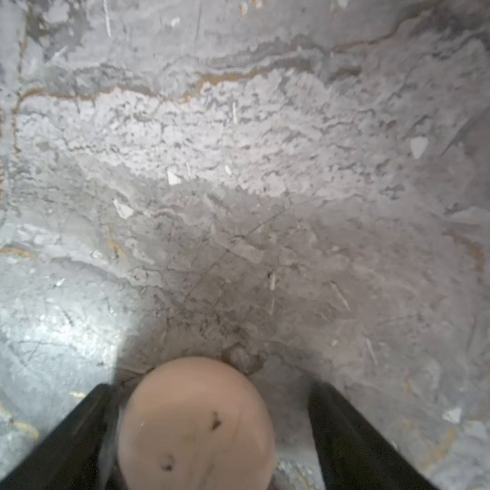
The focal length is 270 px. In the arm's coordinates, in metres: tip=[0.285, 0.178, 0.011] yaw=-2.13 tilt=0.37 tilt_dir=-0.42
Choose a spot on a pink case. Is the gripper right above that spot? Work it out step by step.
Pink case: pixel (195, 419)
Where the gripper would land: (217, 397)
Gap right in the image ≈ -0.004 m
Gap up in the image ≈ 0.007 m, ignoring height (the point only appears below the landing spot because of the viewpoint)
Image right, in the arm's axes = (cos(yaw), sin(yaw)) = (cos(-2.13), sin(-2.13)) = (-0.531, -0.848)
Image up, in the arm's axes = (-sin(yaw), cos(yaw)) = (0.848, -0.531)
Move = gap right × image right + gap up × image up = -0.004 × (-0.531, -0.848) + 0.007 × (0.848, -0.531) = (0.008, 0.000) m
Target = tip + move = (0.285, 0.178) + (0.008, 0.000) = (0.293, 0.178) m
Length of the move = √(0.008² + 0.000²) = 0.008 m
Lined up (within 0.02 m)? 0.008 < 0.02, so yes
